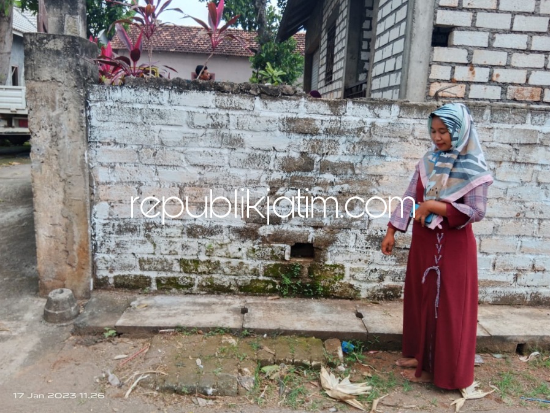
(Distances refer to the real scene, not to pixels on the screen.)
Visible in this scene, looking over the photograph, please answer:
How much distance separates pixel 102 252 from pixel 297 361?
195cm

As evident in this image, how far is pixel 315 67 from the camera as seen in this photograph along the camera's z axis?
11.3 meters

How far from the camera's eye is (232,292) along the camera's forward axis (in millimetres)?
3742

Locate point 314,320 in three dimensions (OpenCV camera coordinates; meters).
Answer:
(0.32, 0.93, 3.35)

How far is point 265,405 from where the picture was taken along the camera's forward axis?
101 inches

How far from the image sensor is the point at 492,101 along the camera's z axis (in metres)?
4.49

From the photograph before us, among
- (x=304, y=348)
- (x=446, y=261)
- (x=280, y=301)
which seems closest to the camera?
(x=446, y=261)

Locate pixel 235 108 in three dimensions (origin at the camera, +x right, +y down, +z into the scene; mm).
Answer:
(-336, -823, 3463)

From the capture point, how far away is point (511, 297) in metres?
3.81

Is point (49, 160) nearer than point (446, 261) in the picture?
No

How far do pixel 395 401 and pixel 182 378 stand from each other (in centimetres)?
139

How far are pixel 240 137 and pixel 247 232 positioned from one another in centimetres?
84

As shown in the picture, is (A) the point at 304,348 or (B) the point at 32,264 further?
(B) the point at 32,264

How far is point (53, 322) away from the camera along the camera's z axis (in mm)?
3253

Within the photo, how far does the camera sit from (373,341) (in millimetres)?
3226

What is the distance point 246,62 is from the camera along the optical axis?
799 inches

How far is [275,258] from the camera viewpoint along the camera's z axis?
371 cm

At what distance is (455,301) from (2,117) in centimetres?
1145

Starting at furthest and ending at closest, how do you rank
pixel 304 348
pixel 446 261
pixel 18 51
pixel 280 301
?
pixel 18 51, pixel 280 301, pixel 304 348, pixel 446 261

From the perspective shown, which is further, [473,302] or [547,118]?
[547,118]

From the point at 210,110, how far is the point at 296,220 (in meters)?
1.20

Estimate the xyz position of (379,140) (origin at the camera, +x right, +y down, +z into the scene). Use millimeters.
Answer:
(904, -571, 3540)

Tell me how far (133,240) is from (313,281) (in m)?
1.66
